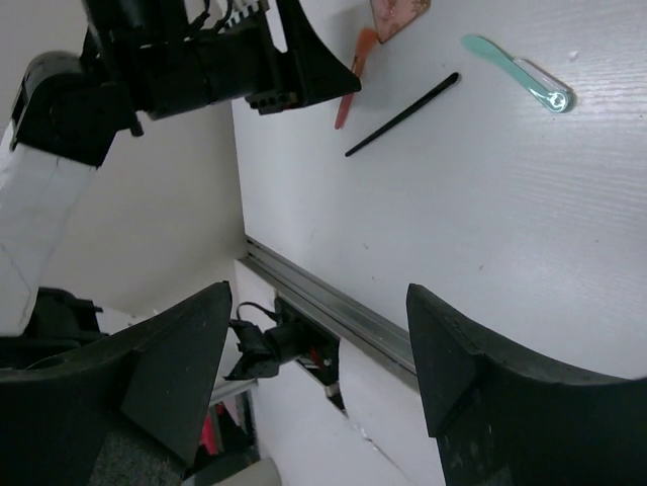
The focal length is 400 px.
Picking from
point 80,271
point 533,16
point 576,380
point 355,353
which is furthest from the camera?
point 80,271

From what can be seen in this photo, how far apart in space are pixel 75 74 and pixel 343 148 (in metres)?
0.287

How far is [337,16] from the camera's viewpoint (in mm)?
443

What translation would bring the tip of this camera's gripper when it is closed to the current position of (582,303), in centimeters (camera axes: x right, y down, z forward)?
(18.8, 2.7, 13.7)

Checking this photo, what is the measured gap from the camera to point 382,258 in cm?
46.8

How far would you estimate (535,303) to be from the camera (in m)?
0.317

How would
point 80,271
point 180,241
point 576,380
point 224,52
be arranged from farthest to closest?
point 180,241, point 80,271, point 224,52, point 576,380

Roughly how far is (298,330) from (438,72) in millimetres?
445

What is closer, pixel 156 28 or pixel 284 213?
pixel 156 28

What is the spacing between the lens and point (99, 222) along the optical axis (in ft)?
2.368

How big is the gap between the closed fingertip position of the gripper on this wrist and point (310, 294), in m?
0.522

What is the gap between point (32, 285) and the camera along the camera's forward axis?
0.338 m

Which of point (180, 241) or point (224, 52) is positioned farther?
point (180, 241)

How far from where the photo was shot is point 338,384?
2.064 ft

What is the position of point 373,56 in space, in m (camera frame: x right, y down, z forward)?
(0.042, -0.190, 0.408)

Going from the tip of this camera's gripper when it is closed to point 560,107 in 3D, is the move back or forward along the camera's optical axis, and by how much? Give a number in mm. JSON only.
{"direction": "forward", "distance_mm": 120}

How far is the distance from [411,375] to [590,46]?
38.0 centimetres

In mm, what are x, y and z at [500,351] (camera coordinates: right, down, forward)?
(35, 23, 82)

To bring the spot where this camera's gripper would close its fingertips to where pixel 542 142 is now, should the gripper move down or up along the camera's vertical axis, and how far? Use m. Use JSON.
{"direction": "up", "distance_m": 0.090}

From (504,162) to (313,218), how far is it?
1.027 feet

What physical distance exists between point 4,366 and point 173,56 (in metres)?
0.301

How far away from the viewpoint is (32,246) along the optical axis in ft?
1.059

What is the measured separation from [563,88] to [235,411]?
119.9 centimetres

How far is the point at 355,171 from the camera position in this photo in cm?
47.6

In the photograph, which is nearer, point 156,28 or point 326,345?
point 156,28

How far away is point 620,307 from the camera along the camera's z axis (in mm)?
266

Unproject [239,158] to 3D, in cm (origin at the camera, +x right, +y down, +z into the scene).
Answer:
(-18.0, -15.7, 76.5)
